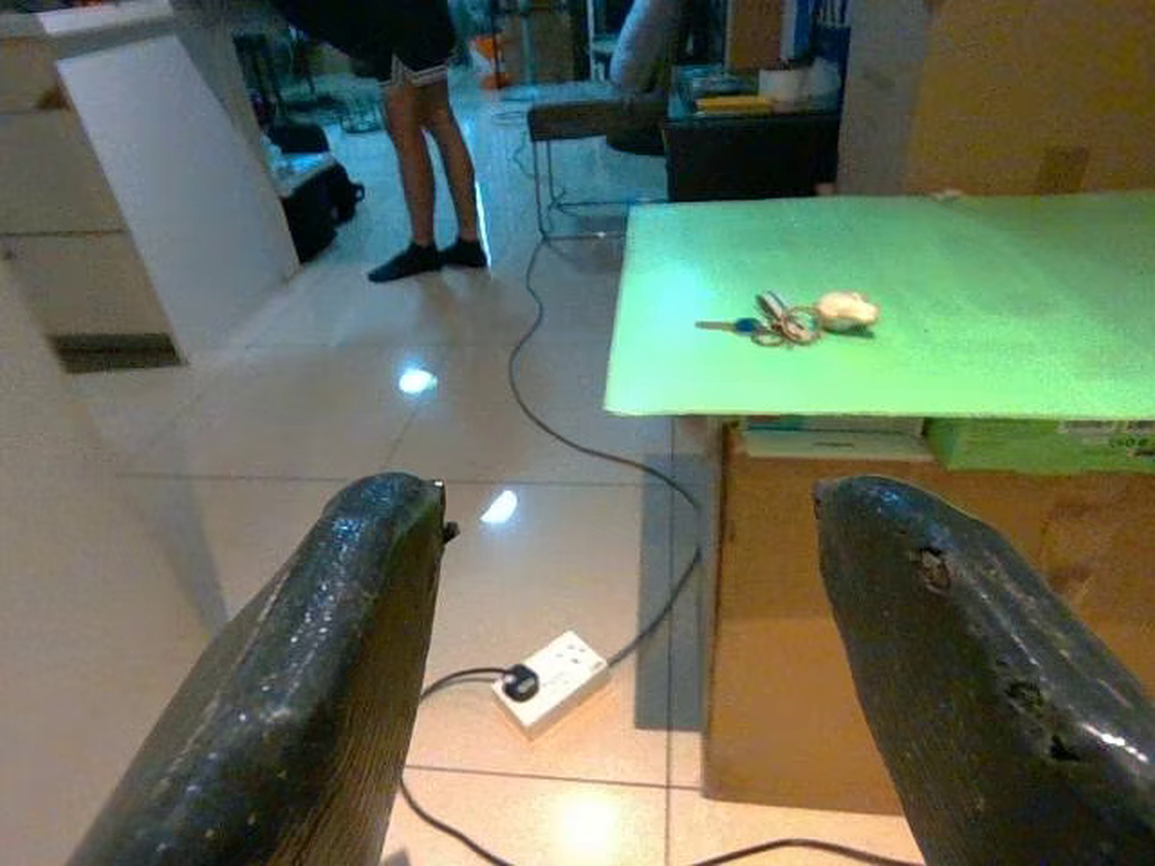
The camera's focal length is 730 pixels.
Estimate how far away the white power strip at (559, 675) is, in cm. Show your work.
Real span ≈ 13.1 cm
Opposite edges: (510, 714), (593, 650)
Apparent span = √((593 - 510)² + (714 - 650)²) = 105 px
Distance = focal length · real span / apparent span = 730 · 13.1 / 105 = 91.1 cm
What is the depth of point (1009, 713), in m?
0.061
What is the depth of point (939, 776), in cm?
7.3
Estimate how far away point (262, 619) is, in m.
0.064
